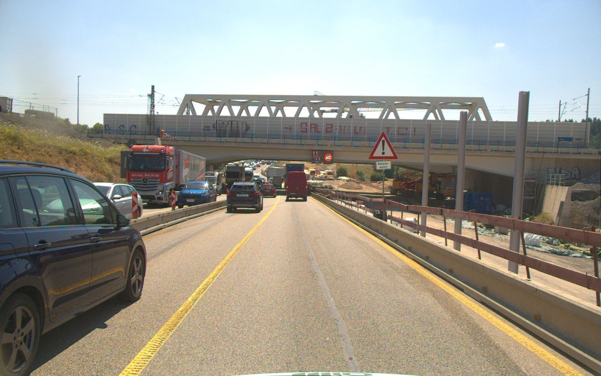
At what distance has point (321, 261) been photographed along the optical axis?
10.3 metres

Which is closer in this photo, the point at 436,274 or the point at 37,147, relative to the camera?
the point at 436,274

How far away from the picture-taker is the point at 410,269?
941 cm

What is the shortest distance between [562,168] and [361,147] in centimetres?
2508

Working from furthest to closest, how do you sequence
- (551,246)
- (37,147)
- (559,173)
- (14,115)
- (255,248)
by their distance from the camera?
1. (14,115)
2. (559,173)
3. (37,147)
4. (551,246)
5. (255,248)

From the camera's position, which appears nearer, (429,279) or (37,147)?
(429,279)

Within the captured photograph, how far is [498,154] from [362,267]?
5917 centimetres

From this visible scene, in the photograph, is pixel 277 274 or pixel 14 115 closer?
pixel 277 274

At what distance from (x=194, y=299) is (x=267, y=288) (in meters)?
1.20

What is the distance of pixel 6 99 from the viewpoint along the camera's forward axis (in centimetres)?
6761

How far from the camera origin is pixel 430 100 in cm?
7902

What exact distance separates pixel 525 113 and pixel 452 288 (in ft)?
30.0

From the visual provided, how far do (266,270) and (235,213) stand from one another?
1735 cm

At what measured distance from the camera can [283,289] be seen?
7419 millimetres

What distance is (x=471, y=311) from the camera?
20.4 ft

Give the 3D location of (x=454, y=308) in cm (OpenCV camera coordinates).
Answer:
(188, 149, 638)

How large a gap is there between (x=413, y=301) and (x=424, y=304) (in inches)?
5.9

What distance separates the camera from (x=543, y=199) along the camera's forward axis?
60310mm

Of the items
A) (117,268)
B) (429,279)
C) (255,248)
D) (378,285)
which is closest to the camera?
(117,268)

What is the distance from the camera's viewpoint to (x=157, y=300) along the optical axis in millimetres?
6615

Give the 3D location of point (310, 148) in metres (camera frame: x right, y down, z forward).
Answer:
(0.61, -4.67, 68.49)

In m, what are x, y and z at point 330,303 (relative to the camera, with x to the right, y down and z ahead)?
(0.33, 1.48, 6.63)

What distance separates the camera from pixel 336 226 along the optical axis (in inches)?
756
